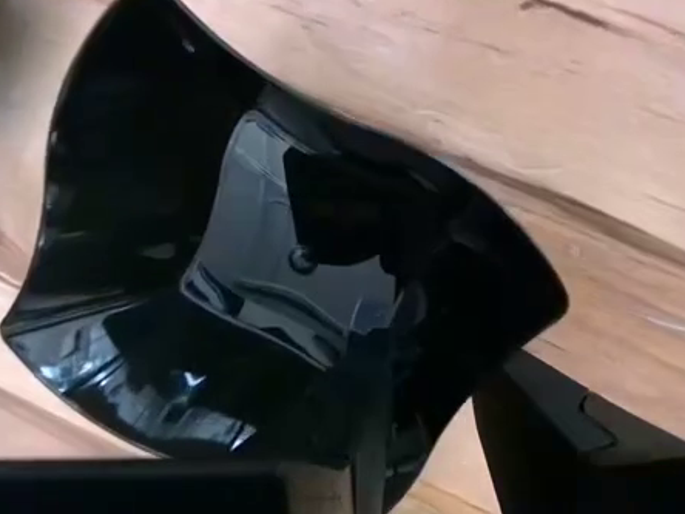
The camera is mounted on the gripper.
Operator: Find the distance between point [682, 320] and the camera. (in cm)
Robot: approximately 10.8 centimeters
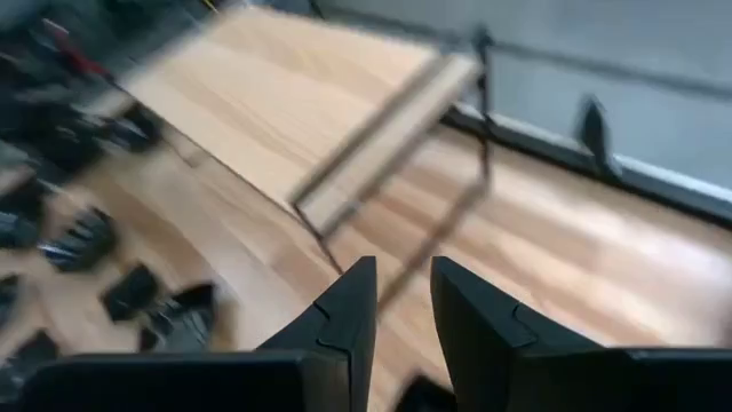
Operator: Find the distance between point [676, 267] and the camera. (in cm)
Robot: approximately 31.6 centimeters
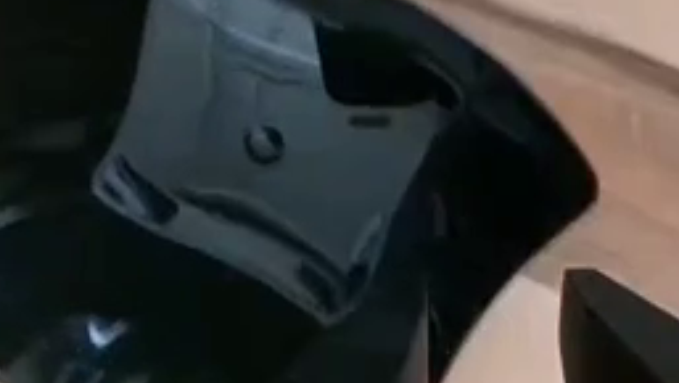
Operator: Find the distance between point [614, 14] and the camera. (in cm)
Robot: approximately 12.9 centimeters
